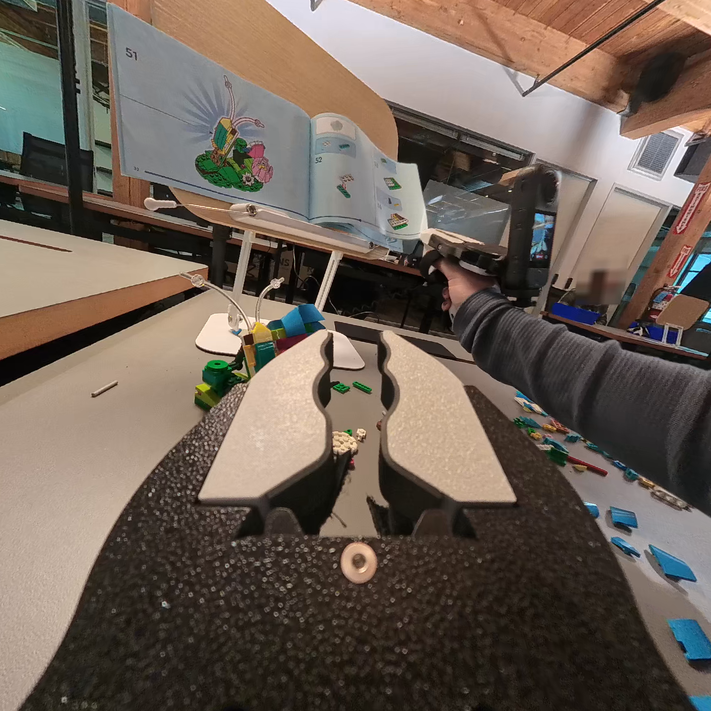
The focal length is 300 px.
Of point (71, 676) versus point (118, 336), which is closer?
point (71, 676)

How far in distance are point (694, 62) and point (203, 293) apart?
5.213m

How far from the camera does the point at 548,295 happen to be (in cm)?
315.0

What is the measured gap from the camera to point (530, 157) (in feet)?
11.981

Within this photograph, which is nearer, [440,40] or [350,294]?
[350,294]

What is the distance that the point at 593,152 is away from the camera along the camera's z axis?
3679mm

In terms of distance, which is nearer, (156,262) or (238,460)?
(238,460)

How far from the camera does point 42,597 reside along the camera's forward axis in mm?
119

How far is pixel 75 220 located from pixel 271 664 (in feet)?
6.747

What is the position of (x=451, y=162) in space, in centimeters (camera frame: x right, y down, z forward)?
(116.9, -236.3, 364.4)

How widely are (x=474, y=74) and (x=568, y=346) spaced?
440.0 centimetres

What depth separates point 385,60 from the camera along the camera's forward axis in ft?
10.230

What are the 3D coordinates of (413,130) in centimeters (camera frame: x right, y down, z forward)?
(68.3, -264.6, 351.4)

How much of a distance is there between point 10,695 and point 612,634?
6.72 inches

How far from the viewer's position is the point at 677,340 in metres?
2.300

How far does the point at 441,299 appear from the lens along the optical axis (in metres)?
2.151

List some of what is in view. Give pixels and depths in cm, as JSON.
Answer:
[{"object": "half-built model", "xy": [265, 346], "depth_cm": 22.7}]

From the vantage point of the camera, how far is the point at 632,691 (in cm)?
3.8
